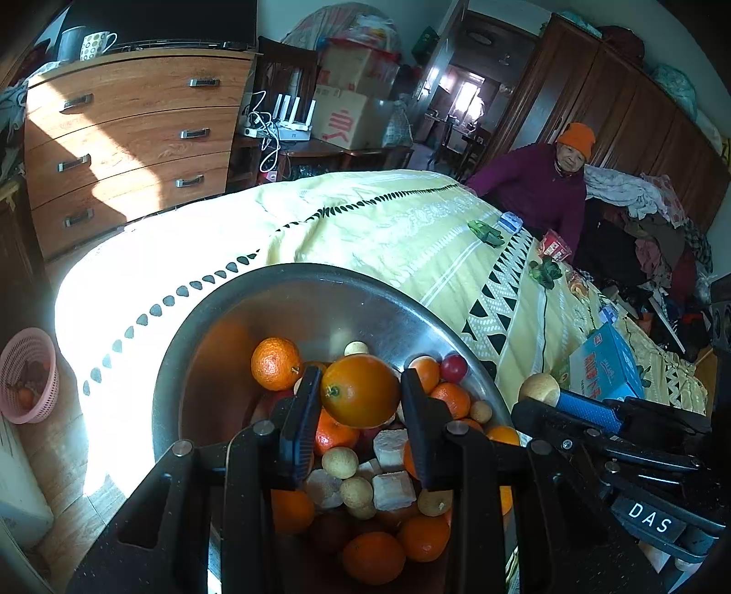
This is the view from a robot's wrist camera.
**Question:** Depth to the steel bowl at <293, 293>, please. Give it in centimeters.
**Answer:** 21

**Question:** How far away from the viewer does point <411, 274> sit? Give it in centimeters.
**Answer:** 45

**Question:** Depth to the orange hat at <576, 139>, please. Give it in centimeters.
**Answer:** 87

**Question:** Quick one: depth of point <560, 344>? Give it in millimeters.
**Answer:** 504

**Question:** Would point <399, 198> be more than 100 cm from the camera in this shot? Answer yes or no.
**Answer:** no

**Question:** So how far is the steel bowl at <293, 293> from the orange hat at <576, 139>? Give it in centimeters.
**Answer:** 146

